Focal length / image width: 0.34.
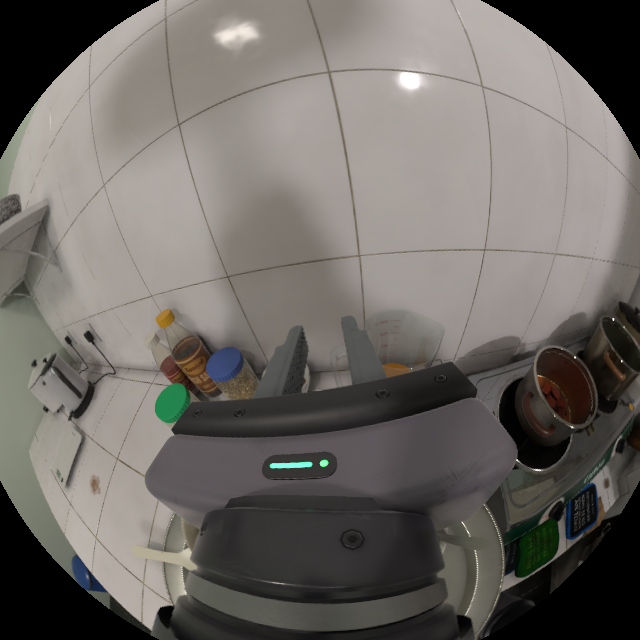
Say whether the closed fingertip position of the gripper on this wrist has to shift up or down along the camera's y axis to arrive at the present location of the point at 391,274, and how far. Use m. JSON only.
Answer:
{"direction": "up", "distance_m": 0.077}

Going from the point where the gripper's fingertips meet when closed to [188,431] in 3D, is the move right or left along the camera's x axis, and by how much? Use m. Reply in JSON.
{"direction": "left", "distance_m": 0.052}

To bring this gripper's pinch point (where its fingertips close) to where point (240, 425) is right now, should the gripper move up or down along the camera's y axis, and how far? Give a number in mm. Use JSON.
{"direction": "down", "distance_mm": 23}

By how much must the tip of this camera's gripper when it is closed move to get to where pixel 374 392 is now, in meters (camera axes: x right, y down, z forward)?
(0.014, 0.012, -0.119)

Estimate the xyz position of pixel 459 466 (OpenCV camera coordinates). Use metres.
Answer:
(0.030, 0.032, 0.032)

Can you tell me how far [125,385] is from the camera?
48.6 cm

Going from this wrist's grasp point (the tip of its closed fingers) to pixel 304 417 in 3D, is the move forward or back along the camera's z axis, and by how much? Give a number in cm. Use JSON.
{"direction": "back", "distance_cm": 12.3}

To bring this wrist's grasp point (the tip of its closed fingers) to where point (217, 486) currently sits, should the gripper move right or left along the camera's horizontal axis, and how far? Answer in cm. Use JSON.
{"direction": "left", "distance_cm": 3.0}

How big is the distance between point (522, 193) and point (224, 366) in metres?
0.568

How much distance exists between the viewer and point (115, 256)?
0.921 feet

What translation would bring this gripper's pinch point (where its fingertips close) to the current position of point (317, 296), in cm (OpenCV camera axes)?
(-0.7, -4.8, 14.0)

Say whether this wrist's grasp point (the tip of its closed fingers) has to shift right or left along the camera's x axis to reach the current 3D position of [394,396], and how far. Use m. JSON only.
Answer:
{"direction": "right", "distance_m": 0.020}

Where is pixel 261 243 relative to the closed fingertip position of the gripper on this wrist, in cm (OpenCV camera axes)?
(-8.4, -11.6, 8.9)

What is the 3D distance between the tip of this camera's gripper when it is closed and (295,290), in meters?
0.152

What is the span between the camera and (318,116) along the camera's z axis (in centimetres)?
16.6

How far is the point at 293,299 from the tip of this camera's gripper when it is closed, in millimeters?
159

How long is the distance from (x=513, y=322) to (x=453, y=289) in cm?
20.6

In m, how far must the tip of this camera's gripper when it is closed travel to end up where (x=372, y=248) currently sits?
0.152

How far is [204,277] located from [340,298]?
222 mm

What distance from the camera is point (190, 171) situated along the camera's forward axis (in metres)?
0.204
